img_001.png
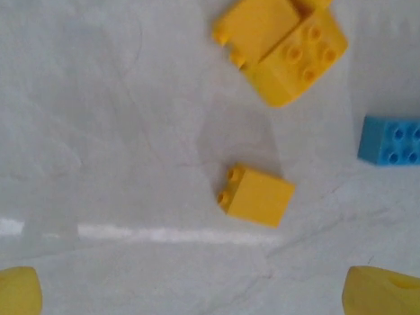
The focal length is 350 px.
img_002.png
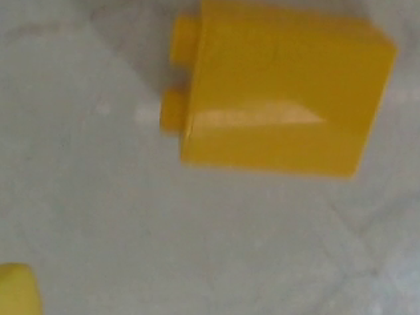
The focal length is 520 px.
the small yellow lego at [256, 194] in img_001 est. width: 4 cm
